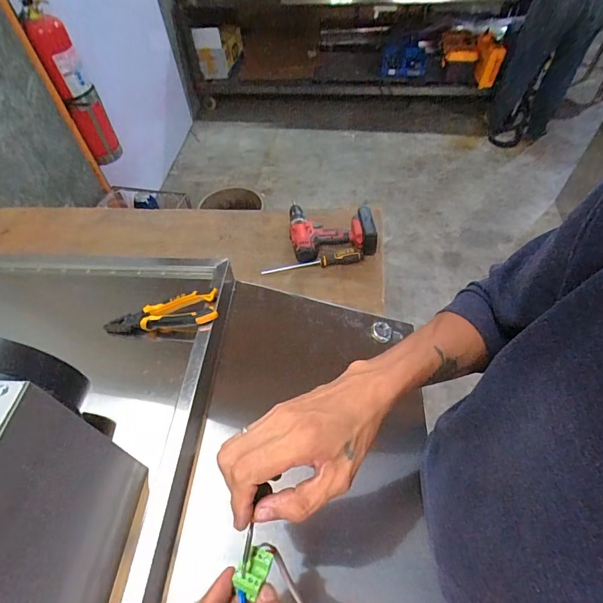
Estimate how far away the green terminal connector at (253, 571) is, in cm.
28.1
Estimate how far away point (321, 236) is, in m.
0.934
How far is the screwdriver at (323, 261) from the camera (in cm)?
93.1
